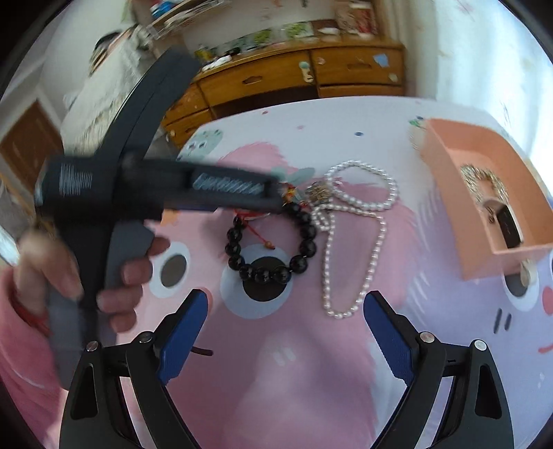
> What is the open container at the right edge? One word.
Box
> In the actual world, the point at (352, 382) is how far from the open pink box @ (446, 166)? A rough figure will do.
9 inches
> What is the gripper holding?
The gripper's jaws are open and don't appear to be holding anything.
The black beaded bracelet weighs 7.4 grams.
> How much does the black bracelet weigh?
The black bracelet weighs 7.4 grams.
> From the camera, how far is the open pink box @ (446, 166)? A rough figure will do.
7 inches
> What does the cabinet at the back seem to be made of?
It seems to be made of wood.
